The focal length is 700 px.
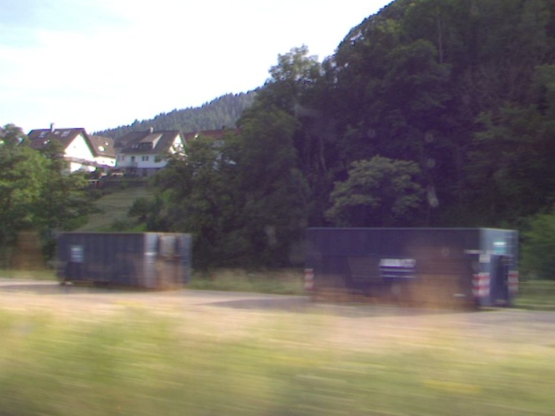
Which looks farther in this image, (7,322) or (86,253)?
(86,253)

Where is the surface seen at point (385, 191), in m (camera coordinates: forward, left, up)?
(77.95, -12.45, 1.80)

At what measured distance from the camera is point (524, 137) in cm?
6908

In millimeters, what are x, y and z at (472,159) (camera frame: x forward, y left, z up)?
(74425, -21505, 5096)

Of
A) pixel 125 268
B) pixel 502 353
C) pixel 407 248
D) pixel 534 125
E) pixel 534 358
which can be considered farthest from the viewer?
pixel 534 125

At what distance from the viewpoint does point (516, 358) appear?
11983 millimetres

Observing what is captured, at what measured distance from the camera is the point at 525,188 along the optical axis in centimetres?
7215

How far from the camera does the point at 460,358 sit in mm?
11786

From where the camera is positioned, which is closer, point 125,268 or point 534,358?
point 534,358

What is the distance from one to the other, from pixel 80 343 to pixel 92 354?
888mm

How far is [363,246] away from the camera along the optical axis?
24.0 m

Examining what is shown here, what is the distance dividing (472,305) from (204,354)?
16.8 meters

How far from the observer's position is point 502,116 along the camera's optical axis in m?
72.5

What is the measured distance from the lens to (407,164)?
248 feet

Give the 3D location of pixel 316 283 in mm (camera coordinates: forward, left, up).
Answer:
(25335, -1499, -2636)

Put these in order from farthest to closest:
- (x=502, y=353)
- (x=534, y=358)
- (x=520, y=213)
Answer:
(x=520, y=213) → (x=502, y=353) → (x=534, y=358)

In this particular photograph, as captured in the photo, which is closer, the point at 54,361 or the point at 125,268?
the point at 54,361

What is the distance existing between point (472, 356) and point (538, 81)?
64506 millimetres

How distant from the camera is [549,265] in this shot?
32921mm

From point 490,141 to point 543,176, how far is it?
796 cm

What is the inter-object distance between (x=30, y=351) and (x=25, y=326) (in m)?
0.44

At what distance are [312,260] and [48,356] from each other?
19.6m

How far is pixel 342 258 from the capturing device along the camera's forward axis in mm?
24595
